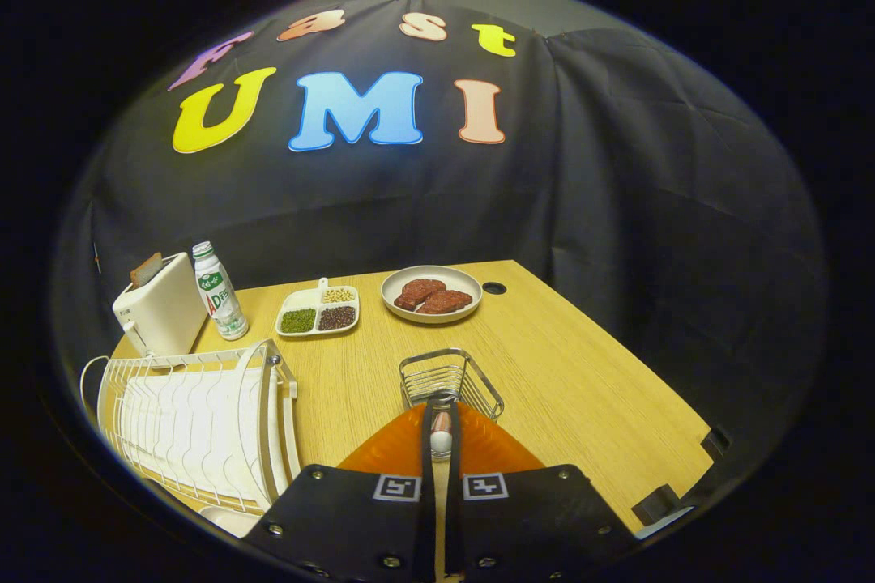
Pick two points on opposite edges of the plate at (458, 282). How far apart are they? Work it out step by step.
True size ~ 18.9 cm
Opposite edges: (382, 294), (481, 294)
Size in pixels = 481 - 382 = 99 px
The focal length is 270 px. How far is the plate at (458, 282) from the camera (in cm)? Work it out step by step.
Distance from the camera = focal length * true size / size in pixels = 270 * 18.9 / 99 = 51.5 cm
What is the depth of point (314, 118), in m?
0.423
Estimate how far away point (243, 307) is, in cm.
47.8
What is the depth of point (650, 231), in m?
0.550
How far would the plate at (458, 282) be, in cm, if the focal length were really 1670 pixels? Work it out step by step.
Distance from the camera = focal length * true size / size in pixels = 1670 * 18.9 / 99 = 318.8 cm
